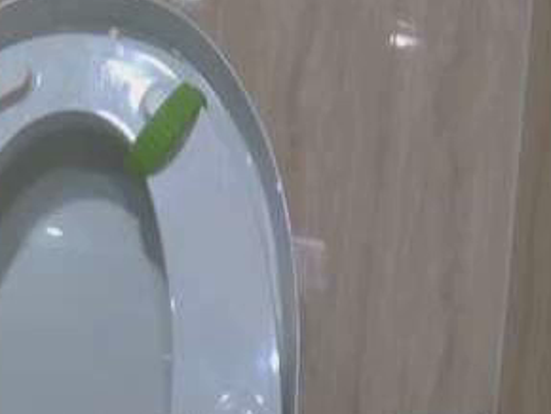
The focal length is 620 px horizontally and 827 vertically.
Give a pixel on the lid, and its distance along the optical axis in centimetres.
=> (21, 394), 49.1 cm
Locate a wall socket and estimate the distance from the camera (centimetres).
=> not visible
